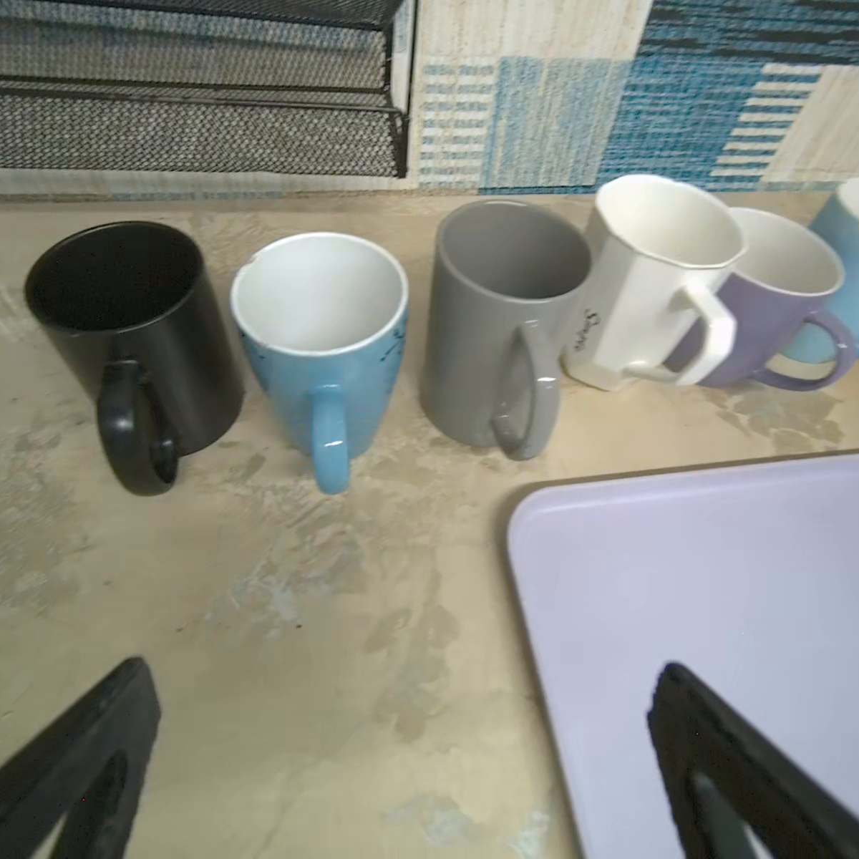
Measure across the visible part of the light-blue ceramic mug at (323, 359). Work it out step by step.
Real size ~ 7.3 cm
Edge pixels: (261, 387), (406, 324)
Apparent size = sqrt((406 - 261)**2 + (387 - 324)**2) = 158 px
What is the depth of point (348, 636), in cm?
23.7
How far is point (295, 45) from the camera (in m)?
0.384
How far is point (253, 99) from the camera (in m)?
0.390
